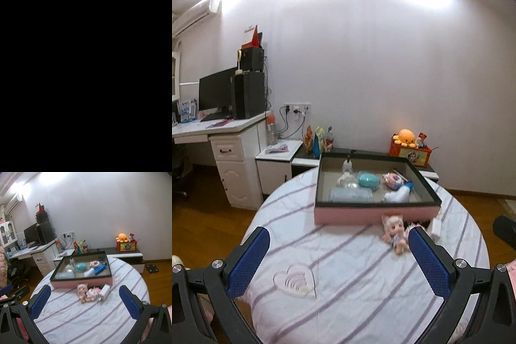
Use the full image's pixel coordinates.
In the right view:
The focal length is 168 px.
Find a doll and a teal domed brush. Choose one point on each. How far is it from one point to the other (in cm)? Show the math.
Doll: at (395, 228), depth ≈ 29.6 cm
Teal domed brush: at (368, 180), depth ≈ 42.8 cm
Offset across the image ≈ 9.4 cm
Depth offset = 42.8 - 29.6 = 13.2 cm
Distance = √(offset across the image² + depth offset²) = √(9.4² + 13.2²) = 16.2 cm
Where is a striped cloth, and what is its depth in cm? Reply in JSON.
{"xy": [355, 272], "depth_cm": 24.2}
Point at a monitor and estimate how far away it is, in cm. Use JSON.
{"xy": [213, 94], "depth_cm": 110.9}
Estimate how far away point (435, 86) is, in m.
1.14
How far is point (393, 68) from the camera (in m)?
1.11
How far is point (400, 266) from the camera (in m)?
0.25
